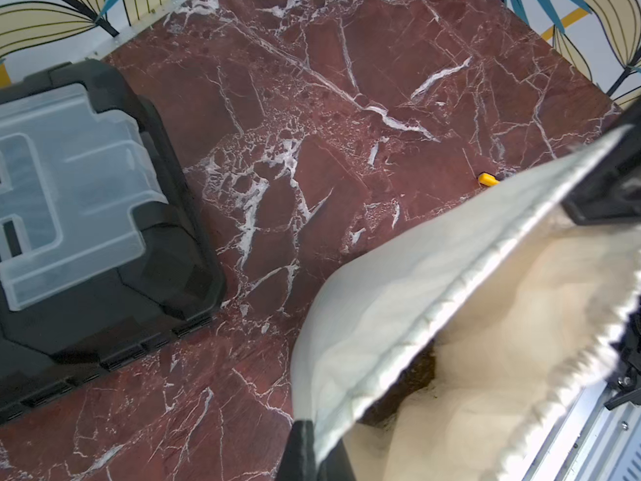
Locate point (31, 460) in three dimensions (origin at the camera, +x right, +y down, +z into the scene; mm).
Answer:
(-293, 208, 320)

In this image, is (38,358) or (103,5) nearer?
(38,358)

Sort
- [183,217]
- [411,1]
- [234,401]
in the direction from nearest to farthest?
[183,217] → [234,401] → [411,1]

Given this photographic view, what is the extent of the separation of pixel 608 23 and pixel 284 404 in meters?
0.717

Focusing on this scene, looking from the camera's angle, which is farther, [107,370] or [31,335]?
[107,370]

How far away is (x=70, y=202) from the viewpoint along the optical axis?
0.209 metres

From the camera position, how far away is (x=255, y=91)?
0.457 metres

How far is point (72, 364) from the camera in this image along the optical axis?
0.218 meters

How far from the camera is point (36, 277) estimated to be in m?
0.195

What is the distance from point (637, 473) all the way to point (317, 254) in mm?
456

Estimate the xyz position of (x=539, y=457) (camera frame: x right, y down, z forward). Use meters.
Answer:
(0.257, 0.240, 0.389)

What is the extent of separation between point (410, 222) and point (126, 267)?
344 millimetres

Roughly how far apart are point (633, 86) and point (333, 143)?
527mm

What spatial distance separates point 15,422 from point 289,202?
365mm

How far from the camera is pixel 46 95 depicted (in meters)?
0.224

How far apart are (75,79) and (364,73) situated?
37.2cm

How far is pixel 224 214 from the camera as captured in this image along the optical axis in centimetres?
40.9

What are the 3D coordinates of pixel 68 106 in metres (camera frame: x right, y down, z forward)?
(-0.175, -0.087, 0.224)

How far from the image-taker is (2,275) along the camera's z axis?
7.55 inches

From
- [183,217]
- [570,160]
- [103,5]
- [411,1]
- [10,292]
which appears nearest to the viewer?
[570,160]

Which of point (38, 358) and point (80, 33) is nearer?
point (38, 358)

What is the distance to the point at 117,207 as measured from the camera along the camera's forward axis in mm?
213

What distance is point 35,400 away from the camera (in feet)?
0.812
